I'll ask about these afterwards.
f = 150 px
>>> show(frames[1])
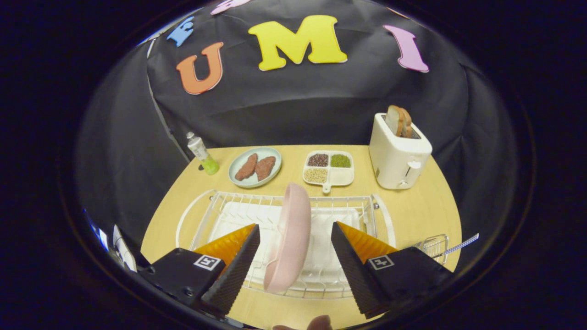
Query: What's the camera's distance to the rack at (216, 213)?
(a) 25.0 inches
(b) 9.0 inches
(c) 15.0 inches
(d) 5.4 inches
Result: c
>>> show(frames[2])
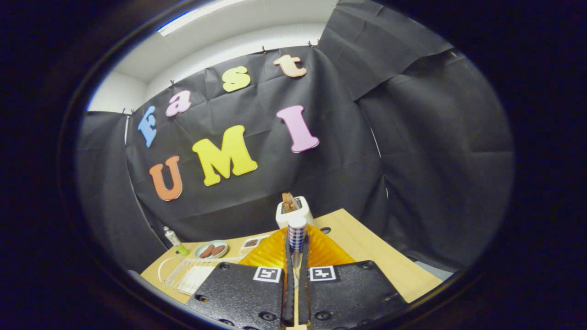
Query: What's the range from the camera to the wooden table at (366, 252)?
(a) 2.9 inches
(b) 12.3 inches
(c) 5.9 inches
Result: b
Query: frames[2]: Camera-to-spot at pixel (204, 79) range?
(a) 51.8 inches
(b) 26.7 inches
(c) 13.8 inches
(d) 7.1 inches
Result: b
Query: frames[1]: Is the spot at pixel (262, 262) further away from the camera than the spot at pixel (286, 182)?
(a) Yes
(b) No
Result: b
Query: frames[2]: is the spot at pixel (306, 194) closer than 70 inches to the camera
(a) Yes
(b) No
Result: a
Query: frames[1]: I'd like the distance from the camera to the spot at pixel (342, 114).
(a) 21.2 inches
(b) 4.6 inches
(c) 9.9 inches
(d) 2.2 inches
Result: a
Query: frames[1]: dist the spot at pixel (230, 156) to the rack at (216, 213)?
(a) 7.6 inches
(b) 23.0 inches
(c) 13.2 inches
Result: c
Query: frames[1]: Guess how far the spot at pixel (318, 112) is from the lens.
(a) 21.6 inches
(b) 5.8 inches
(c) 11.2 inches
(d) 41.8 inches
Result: a
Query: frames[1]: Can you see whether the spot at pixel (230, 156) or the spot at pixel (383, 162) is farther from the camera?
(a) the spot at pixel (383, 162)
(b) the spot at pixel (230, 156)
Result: b
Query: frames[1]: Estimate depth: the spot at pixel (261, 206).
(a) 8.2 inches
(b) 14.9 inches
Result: b
